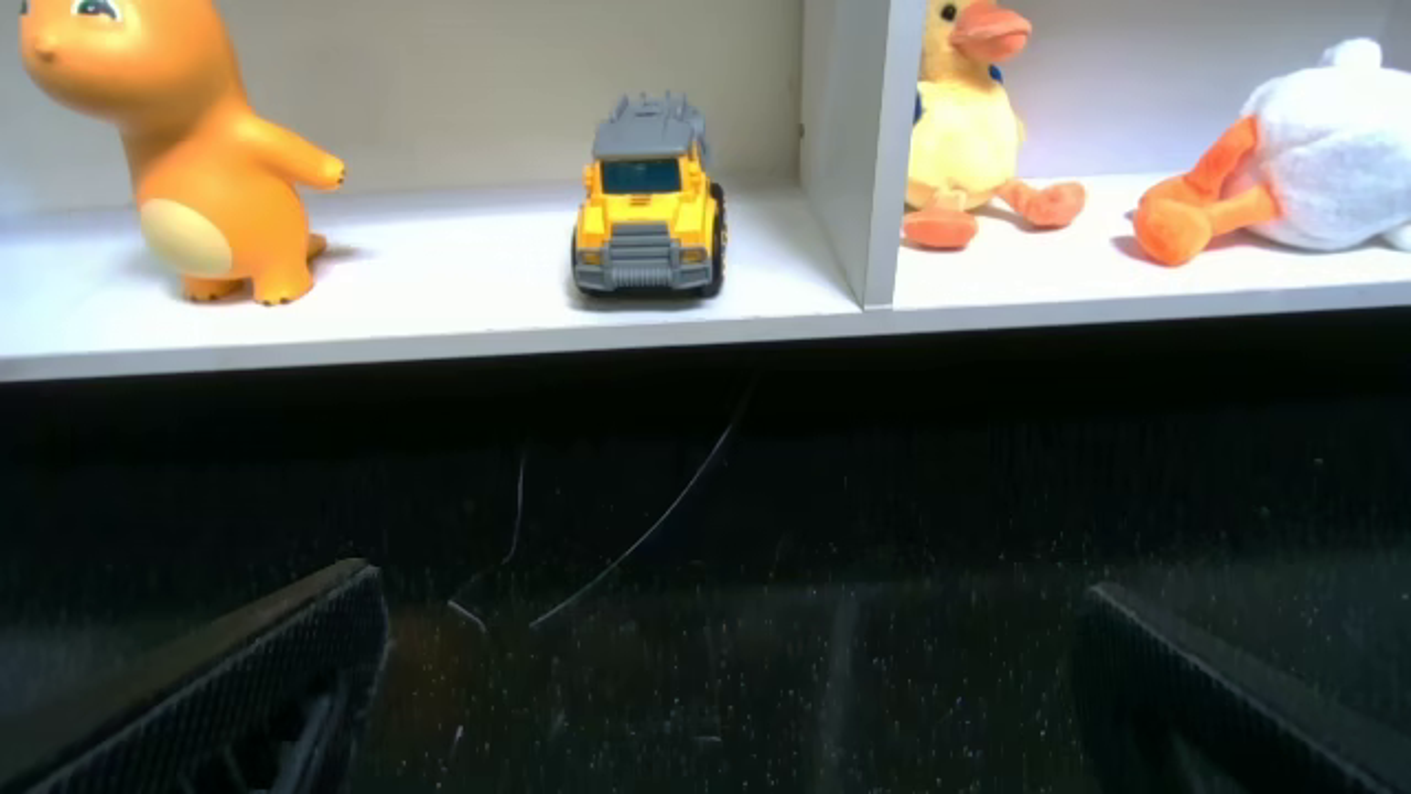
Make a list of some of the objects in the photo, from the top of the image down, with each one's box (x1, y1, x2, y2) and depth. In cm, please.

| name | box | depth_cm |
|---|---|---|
| orange dinosaur figurine | [20, 0, 346, 304] | 29.8 |
| yellow duck plush toy | [904, 0, 1087, 249] | 33.6 |
| white orange plush toy | [1135, 40, 1411, 267] | 28.9 |
| yellow toy truck | [571, 93, 728, 298] | 27.5 |

